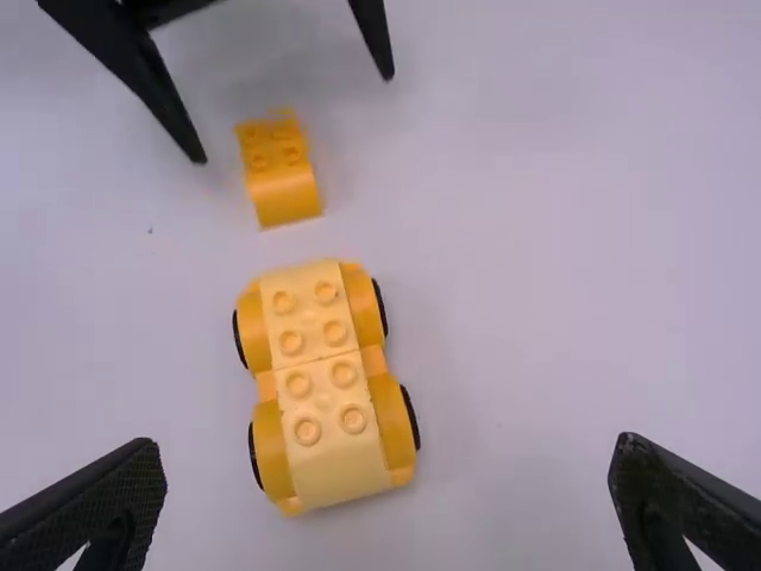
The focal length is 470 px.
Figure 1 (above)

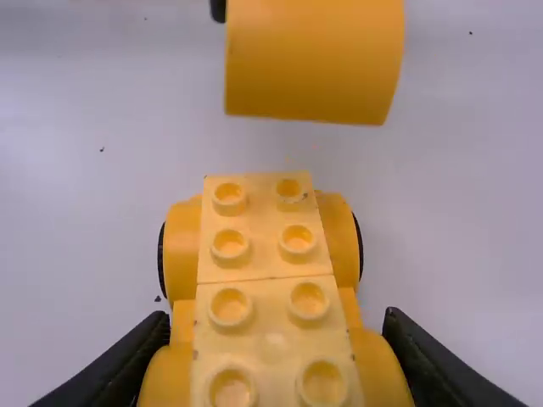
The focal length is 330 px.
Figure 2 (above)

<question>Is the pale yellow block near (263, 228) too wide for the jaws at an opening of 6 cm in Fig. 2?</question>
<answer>No</answer>
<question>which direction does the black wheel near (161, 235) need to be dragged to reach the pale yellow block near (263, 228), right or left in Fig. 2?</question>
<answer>right</answer>
